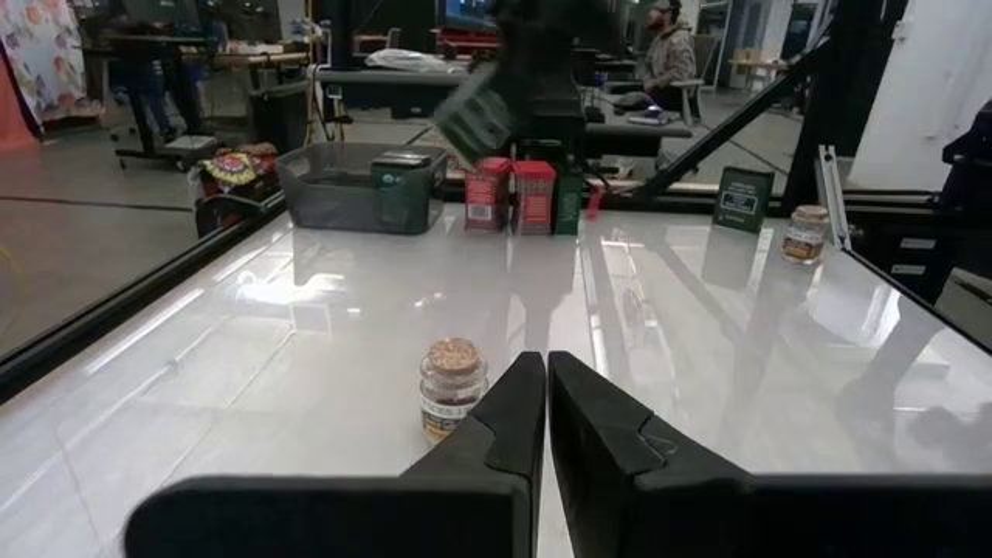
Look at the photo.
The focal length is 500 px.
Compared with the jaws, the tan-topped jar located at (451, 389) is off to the left.
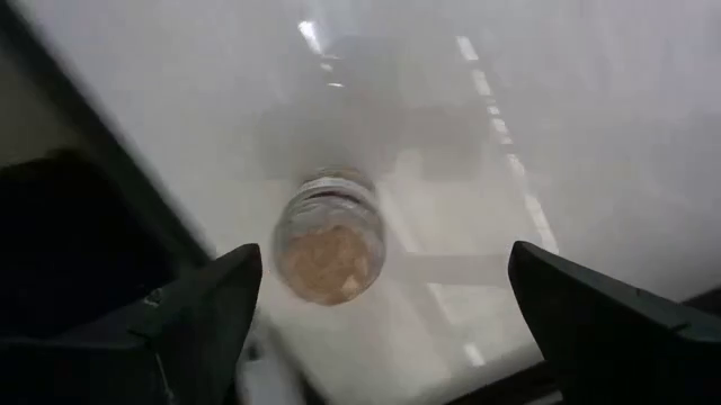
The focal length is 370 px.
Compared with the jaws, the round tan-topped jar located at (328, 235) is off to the left.
